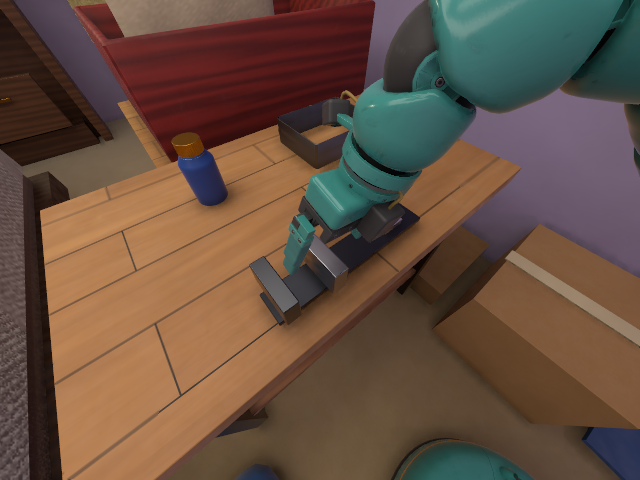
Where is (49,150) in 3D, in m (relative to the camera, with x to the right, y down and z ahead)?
(-2.279, -0.754, 1.920)

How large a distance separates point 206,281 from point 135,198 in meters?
0.312

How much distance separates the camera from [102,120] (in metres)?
2.142

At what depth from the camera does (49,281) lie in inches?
15.78

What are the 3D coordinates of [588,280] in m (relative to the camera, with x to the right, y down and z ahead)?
(0.980, 0.148, 0.832)

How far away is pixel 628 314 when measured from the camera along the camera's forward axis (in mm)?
757

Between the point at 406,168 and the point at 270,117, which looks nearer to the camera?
the point at 406,168

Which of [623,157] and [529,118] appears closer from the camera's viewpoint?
[623,157]

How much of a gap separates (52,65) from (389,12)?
2.364m

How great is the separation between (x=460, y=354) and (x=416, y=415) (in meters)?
0.324

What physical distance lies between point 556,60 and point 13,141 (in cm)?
308.3

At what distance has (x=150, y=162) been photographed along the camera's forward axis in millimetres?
1913

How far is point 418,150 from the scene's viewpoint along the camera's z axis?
14.8cm

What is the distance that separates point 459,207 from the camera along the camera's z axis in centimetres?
51.0

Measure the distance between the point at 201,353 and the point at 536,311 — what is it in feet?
3.276

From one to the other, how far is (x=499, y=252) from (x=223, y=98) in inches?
58.45

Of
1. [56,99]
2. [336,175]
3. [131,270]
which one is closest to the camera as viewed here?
[336,175]

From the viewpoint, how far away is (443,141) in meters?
0.145

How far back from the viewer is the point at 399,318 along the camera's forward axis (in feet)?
3.697

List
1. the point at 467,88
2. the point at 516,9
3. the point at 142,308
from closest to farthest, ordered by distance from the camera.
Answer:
the point at 516,9 → the point at 467,88 → the point at 142,308

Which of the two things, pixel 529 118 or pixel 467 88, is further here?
pixel 529 118

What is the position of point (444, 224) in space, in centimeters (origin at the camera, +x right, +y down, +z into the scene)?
(26.2, -3.3, 48.0)

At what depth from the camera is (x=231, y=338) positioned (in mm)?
344
